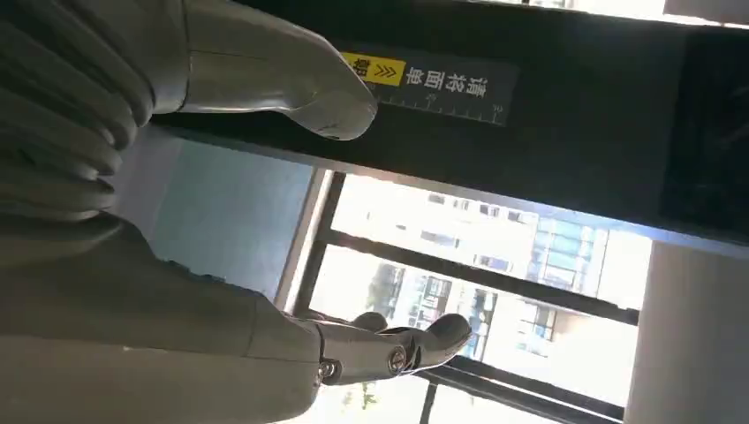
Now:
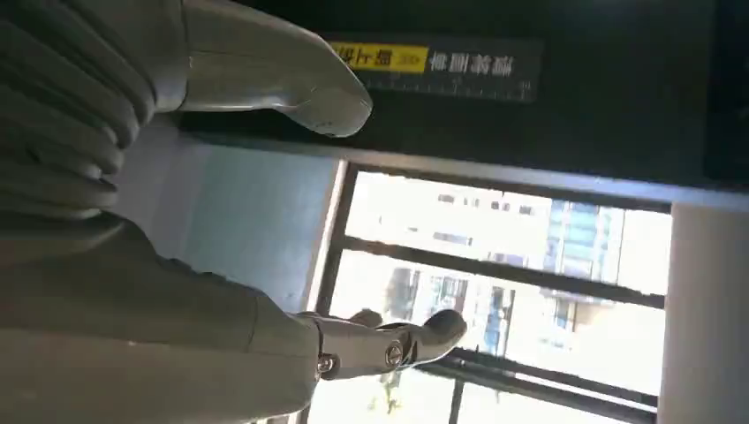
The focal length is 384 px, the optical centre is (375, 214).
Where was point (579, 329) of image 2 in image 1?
[557, 337]
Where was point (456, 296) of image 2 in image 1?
[439, 296]
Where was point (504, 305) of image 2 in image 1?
[486, 308]
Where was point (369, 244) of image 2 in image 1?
[355, 240]
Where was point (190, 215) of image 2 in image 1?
[158, 209]
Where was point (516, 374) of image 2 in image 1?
[490, 380]
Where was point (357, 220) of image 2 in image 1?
[344, 215]
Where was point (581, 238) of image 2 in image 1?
[566, 248]
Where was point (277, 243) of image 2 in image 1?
[253, 239]
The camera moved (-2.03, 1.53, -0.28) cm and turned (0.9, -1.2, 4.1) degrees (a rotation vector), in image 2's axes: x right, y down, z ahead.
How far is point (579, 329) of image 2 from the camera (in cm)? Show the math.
Same point in image 1: (557, 337)
Lens distortion: small
Without the rotation = (557, 337) rotated by (-0.9, 1.2, -4.1) degrees = (577, 331)
Parallax in x = 577 - 579 = -2 px, too small to triangulate
Depth by eye ~ 219.3 cm
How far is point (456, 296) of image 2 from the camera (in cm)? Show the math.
Same point in image 1: (439, 296)
Lens distortion: small
Without the rotation = (439, 296) rotated by (-0.9, 1.2, -4.1) degrees = (453, 298)
Parallax in x = 453 - 456 = -3 px, too small to triangulate
Depth by eye ~ 238.8 cm
